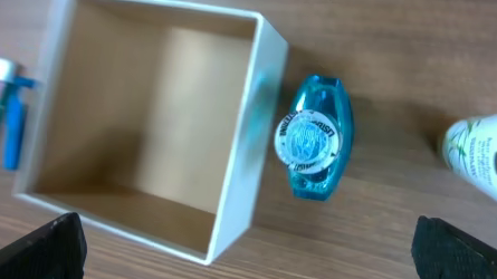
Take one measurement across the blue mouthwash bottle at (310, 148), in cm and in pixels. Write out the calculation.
True size: about 7.4 cm
Edge pixels: (298, 195), (330, 78)
Apparent size = sqrt((330 - 298)^2 + (195 - 78)^2) = 121 px
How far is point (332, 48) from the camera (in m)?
0.347
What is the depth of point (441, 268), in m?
0.083
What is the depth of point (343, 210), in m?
0.334
